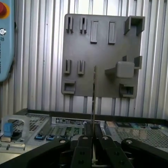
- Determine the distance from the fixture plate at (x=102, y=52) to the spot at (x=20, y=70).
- 231 millimetres
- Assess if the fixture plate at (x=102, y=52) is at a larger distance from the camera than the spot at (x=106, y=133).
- yes
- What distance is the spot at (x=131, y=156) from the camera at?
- 97 millimetres
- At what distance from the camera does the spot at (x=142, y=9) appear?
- 375 millimetres
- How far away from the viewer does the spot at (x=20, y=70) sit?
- 377 millimetres
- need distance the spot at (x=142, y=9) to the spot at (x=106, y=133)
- 341 millimetres
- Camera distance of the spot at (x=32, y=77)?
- 378 millimetres
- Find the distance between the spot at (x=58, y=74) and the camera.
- 380 millimetres
